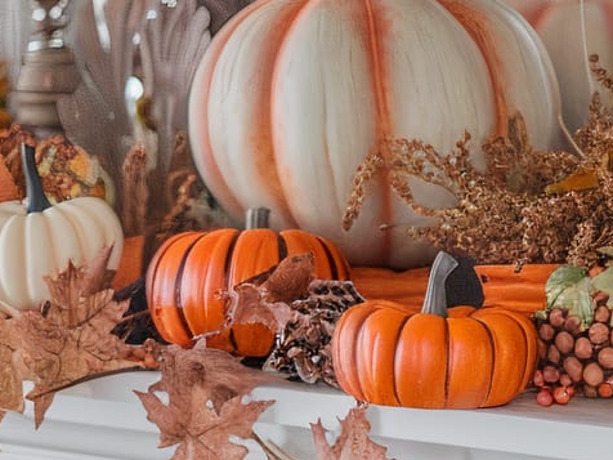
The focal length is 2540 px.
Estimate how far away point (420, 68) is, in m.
1.554
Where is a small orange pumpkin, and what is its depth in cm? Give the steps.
Pixel: (218, 273)
Endpoints: (151, 311), (330, 239)
Size in the image = sqrt((330 - 151)^2 + (311 - 239)^2) = 193 px
Physical size: about 11.6 cm
Depth = focal length * physical size / size in the image = 2540 * 11.6 / 193 = 152.7 cm
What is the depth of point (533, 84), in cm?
157.5
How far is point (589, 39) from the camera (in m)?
1.577
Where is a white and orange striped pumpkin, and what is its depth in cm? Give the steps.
Pixel: (358, 95)
Endpoints: (193, 146), (536, 41)
Size in the image = sqrt((536 - 193)^2 + (146 - 41)^2) = 359 px
Physical size: about 22.2 cm
Depth = focal length * physical size / size in the image = 2540 * 22.2 / 359 = 157.1 cm
